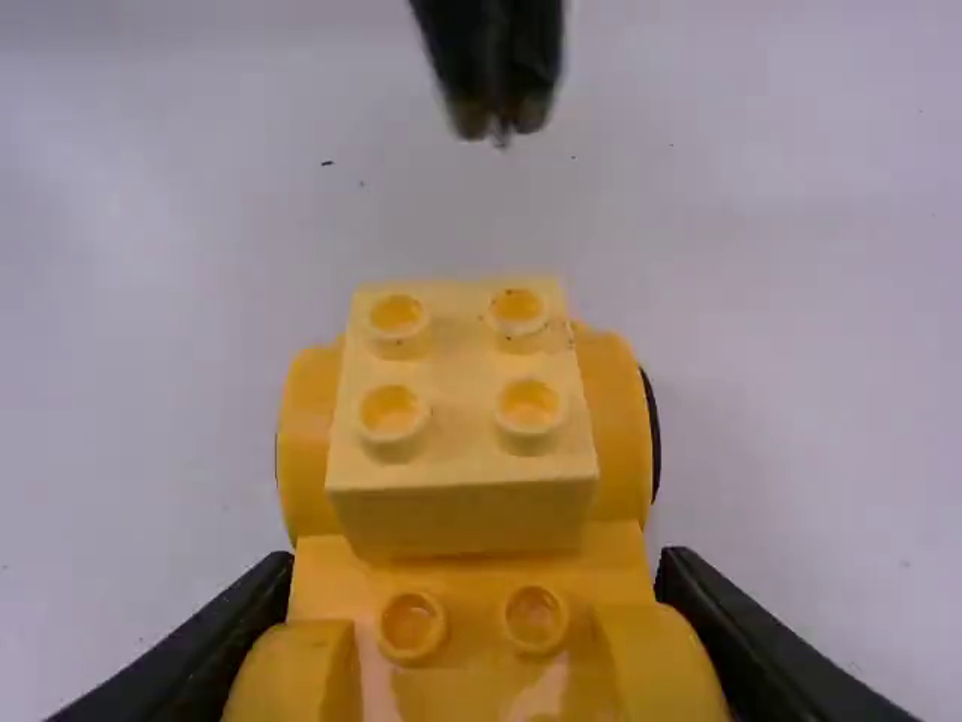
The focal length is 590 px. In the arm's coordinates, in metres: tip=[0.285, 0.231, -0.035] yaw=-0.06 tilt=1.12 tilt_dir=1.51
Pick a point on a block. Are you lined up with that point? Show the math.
Block: at (462, 452)
Spot straight below the gripper: (487, 584)
Gap right in the picture ~ -0.002 m
Gap up in the picture ~ 0.004 m
Picture right, in the arm's axes = (cos(yaw), sin(yaw)) = (cos(-0.06), sin(-0.06)) = (0.998, -0.060)
Picture up, in the arm's axes = (-sin(yaw), cos(yaw)) = (0.060, 0.998)
Move = gap right * picture right + gap up * picture up = -0.002 * (0.998, -0.060) + 0.004 * (0.060, 0.998) = (-0.002, 0.004) m
Target = tip + move = (0.285, 0.231) + (-0.002, 0.004) = (0.283, 0.235) m
Distance to move = sqrt((-0.002)**2 + 0.004**2) = 0.004 m
Lined up (within 0.02 m)? 0.004 < 0.02, so yes
